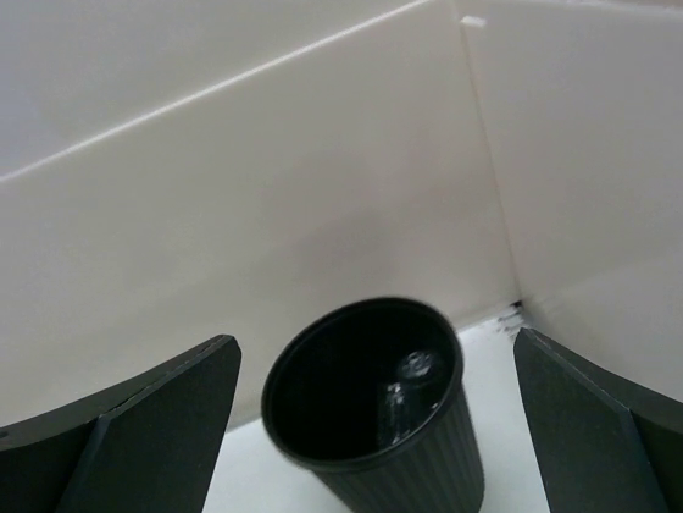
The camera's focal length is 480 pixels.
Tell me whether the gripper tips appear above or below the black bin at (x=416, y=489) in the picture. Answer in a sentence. In the picture, the gripper tips are above the black bin at (x=416, y=489).
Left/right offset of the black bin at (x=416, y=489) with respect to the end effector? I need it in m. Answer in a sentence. Lining my fingers up with the black bin at (x=416, y=489) takes a sideways move of 0.031 m to the right.
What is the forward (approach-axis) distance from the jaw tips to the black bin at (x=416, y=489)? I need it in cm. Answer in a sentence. Along the gripper's pointing direction, the black bin at (x=416, y=489) lies ahead of the fingertips by 7.8 cm.
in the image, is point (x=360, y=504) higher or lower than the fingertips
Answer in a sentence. Point (x=360, y=504) is lower in the image.
